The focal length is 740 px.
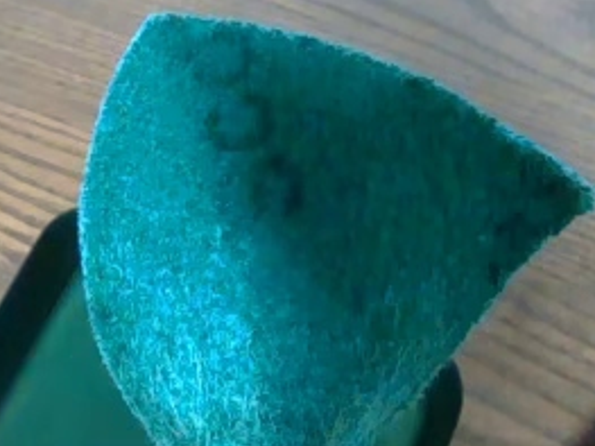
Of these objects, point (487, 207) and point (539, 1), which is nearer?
point (487, 207)

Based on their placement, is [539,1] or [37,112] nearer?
[37,112]

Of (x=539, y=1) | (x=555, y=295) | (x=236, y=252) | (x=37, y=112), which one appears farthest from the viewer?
(x=539, y=1)

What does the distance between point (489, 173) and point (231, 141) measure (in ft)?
0.108

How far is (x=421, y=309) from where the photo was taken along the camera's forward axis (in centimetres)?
8.7

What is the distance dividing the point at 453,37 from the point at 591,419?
0.691ft

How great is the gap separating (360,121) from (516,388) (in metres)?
0.267

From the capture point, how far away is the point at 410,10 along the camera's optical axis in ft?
1.370

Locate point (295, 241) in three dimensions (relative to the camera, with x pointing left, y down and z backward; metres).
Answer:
(0.000, 0.002, -0.084)

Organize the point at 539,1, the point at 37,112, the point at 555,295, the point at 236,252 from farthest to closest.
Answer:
the point at 539,1 > the point at 37,112 > the point at 555,295 > the point at 236,252

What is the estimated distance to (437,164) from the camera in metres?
0.093

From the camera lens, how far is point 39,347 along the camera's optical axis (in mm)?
323

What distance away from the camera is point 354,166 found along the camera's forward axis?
0.089m

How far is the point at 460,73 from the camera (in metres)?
0.400

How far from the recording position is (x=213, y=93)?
92 mm

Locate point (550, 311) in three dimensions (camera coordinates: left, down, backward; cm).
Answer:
(-11.7, 4.1, -34.5)

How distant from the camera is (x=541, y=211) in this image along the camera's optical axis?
0.314 feet

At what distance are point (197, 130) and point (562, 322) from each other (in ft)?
0.957

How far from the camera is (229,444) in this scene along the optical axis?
76 mm

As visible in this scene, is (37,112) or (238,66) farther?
(37,112)

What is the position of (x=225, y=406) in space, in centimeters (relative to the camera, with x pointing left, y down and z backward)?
(0.8, 2.0, -7.8)

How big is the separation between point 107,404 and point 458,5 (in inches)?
11.18
